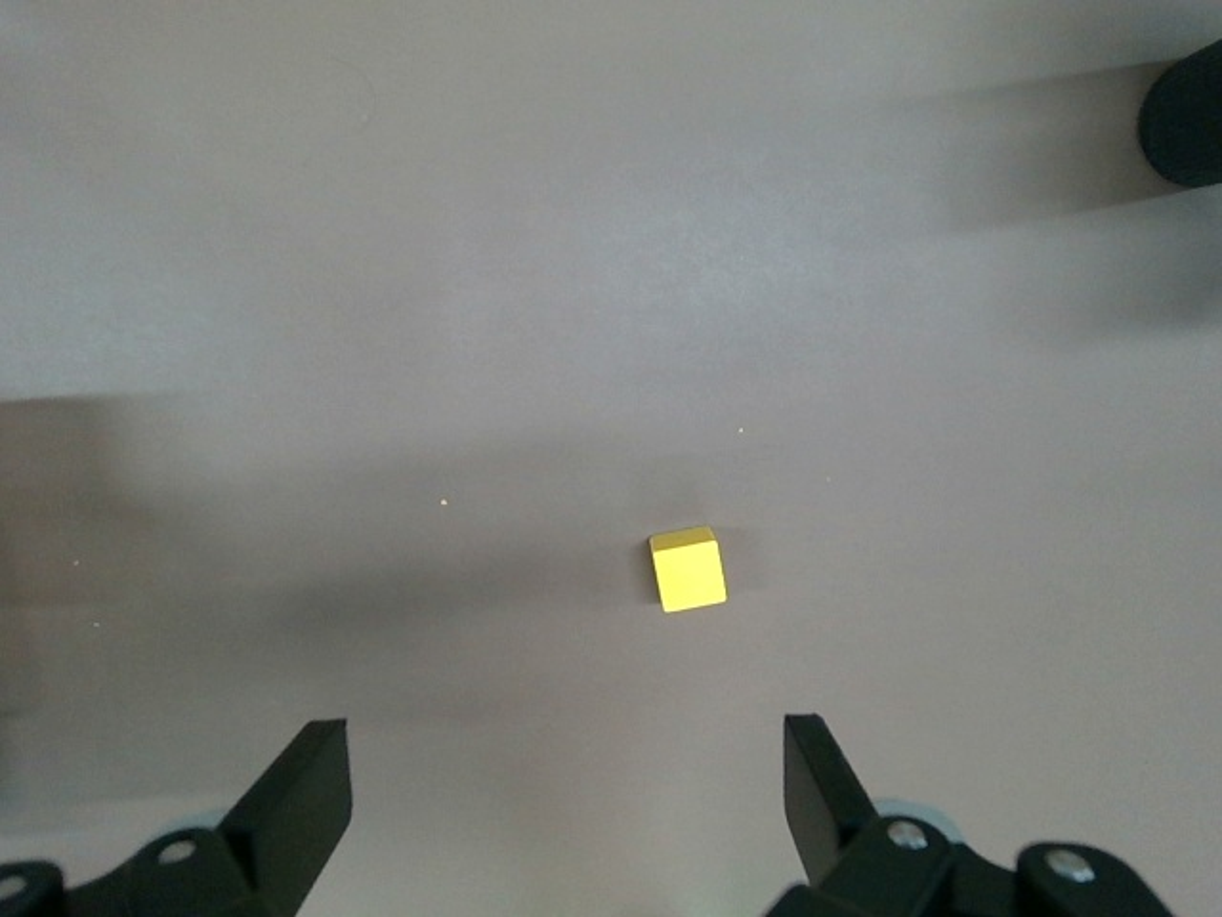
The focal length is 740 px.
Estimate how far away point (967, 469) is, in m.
0.60
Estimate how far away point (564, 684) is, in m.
0.63
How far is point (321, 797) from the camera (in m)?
0.14
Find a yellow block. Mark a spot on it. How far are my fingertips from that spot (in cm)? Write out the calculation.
Where the fingertips would meet: at (567, 730), depth ≈ 16.4 cm
Yellow block: at (684, 554), depth ≈ 55.9 cm
Forward = object depth - fingertip depth = 55.9 - 16.4 = 39.5 cm
Right of the fingertips ≈ 6.3 cm
Down from the fingertips ≈ 1.1 cm
Total distance = √(forward² + right² + down²) = √(39.5² + 6.3² + 1.1²) = 40.0 cm
